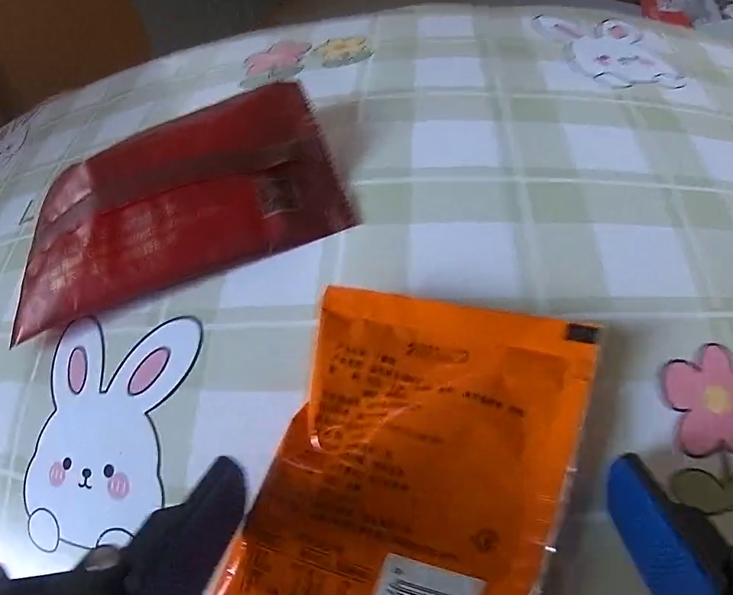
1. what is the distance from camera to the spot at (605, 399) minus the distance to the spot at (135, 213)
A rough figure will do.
-4 cm
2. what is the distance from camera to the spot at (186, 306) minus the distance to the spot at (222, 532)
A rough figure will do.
7 cm
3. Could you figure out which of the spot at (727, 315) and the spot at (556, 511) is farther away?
The spot at (727, 315)
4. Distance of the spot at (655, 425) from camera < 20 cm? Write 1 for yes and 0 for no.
1
